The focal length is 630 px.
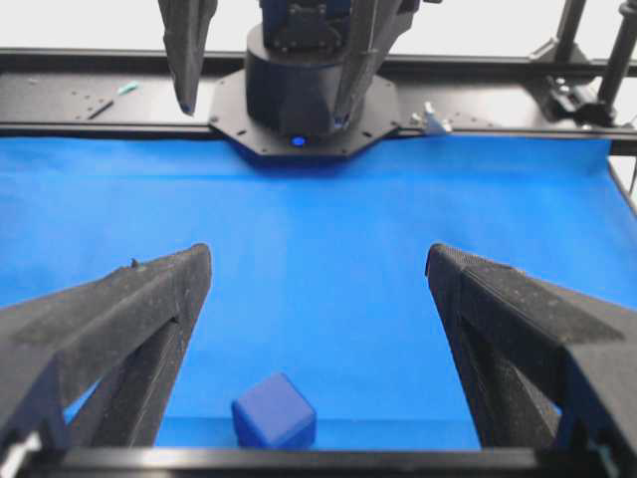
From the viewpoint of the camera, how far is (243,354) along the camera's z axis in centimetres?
46.7

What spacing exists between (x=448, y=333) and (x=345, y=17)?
49.7 cm

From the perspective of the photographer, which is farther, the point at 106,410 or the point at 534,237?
the point at 534,237

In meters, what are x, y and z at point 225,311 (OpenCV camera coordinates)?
(-0.064, 0.060, 0.497)

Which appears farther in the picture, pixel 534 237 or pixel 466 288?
pixel 534 237

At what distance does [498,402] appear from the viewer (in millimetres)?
127

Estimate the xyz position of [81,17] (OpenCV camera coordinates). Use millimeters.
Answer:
(-318, -305, 885)

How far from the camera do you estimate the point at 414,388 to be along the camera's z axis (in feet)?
1.463

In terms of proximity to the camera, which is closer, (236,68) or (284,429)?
(284,429)

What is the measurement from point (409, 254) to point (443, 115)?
231mm

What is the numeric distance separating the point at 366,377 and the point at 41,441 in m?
0.380

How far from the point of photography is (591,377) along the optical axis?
0.285ft

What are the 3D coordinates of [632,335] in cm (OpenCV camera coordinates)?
(4.9, 1.5, 9.5)

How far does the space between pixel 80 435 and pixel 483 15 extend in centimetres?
91.1

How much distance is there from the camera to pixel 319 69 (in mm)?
591

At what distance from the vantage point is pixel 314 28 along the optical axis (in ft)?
1.945

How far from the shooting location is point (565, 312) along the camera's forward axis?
0.345 ft

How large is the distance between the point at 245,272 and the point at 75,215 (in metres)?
0.173

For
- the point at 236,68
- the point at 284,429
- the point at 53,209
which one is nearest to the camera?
the point at 284,429

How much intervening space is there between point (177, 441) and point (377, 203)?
0.287 metres

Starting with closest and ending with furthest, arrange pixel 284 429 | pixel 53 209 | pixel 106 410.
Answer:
pixel 106 410, pixel 284 429, pixel 53 209

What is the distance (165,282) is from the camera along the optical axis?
0.134 metres

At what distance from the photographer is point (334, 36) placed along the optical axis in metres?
0.600
